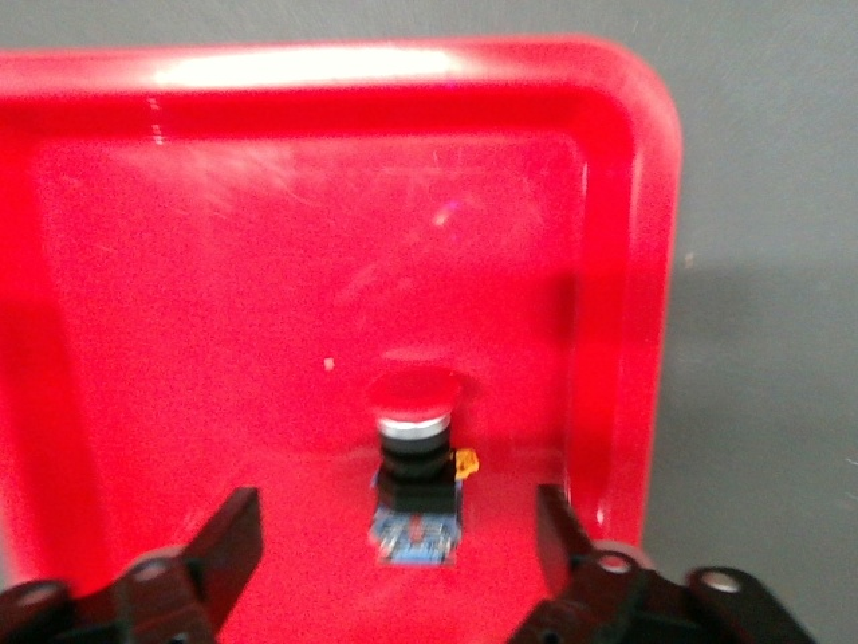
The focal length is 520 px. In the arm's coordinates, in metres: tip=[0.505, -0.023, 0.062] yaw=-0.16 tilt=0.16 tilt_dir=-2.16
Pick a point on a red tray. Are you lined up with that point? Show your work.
Red tray: pixel (201, 269)
Where the gripper would land: (411, 473)
Gap right in the picture: about -0.086 m
Gap up in the picture: about 0.074 m
Picture right, in the arm's axes = (cos(yaw), sin(yaw)) = (cos(-0.16), sin(-0.16)) = (0.987, -0.159)
Picture up, in the arm's axes = (-sin(yaw), cos(yaw)) = (0.159, 0.987)
Move = gap right * picture right + gap up * picture up = -0.086 * (0.987, -0.159) + 0.074 * (0.159, 0.987) = (-0.073, 0.087) m
Goal = tip + move = (0.505, -0.023) + (-0.073, 0.087) = (0.432, 0.064) m
Length of the move = sqrt((-0.073)^2 + 0.087^2) = 0.114 m
Lined up (within 0.02 m)? 0.114 >= 0.02, so no
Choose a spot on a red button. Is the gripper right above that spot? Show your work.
Red button: pixel (414, 401)
Where the gripper would land: (411, 473)
Gap right in the picture: about 0.002 m
Gap up in the picture: about 0.027 m
Picture right, in the arm's axes = (cos(yaw), sin(yaw)) = (cos(-0.16), sin(-0.16)) = (0.987, -0.159)
Picture up, in the arm's axes = (-sin(yaw), cos(yaw)) = (0.159, 0.987)
Move = gap right * picture right + gap up * picture up = 0.002 * (0.987, -0.159) + 0.027 * (0.159, 0.987) = (0.006, 0.026) m
Goal = tip + move = (0.505, -0.023) + (0.006, 0.026) = (0.511, 0.003) m
Length of the move = sqrt(0.006^2 + 0.026^2) = 0.027 m
Lined up (within 0.02 m)? 0.027 >= 0.02, so no
